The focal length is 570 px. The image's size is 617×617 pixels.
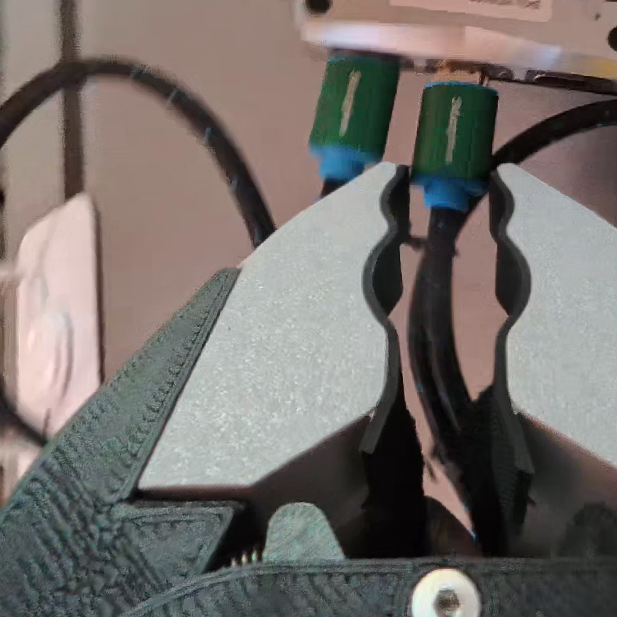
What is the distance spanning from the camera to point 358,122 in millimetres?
139

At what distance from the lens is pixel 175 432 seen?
7.8 centimetres

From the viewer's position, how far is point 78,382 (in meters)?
0.49

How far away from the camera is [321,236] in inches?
4.05

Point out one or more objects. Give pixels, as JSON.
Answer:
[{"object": "black cable", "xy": [437, 277]}]

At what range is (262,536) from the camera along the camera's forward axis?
2.84 inches

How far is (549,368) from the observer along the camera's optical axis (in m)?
0.07

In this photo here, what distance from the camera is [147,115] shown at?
0.41m

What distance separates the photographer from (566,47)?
12.2 centimetres

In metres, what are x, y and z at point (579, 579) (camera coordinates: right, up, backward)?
(0.025, -0.024, -0.051)
